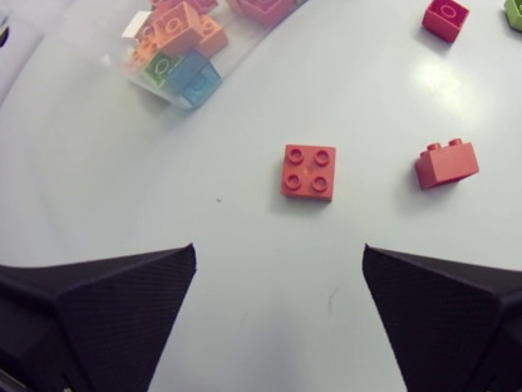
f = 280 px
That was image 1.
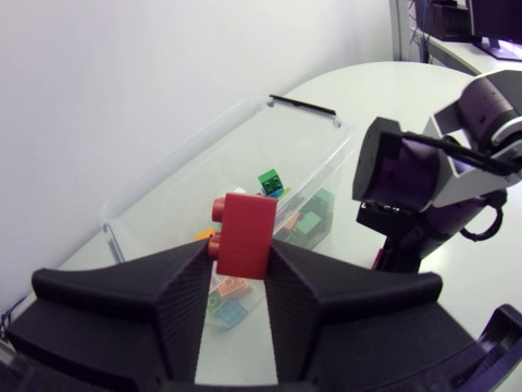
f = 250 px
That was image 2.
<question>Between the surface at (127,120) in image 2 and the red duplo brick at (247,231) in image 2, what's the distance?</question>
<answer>19.0 inches</answer>
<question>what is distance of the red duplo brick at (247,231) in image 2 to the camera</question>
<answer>3.6 inches</answer>
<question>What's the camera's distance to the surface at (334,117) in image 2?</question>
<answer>10.5 inches</answer>
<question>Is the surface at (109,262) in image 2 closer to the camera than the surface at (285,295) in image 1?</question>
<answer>no</answer>
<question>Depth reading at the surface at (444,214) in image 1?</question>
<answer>6.4 inches</answer>
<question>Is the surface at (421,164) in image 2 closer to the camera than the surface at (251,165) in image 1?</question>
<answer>yes</answer>
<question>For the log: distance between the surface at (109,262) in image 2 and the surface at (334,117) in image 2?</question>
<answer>19.3 inches</answer>
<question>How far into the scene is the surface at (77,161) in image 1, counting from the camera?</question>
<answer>9.9 inches</answer>
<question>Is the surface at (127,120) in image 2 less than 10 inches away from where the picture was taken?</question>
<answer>no</answer>
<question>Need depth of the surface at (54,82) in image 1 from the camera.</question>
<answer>11.5 inches</answer>
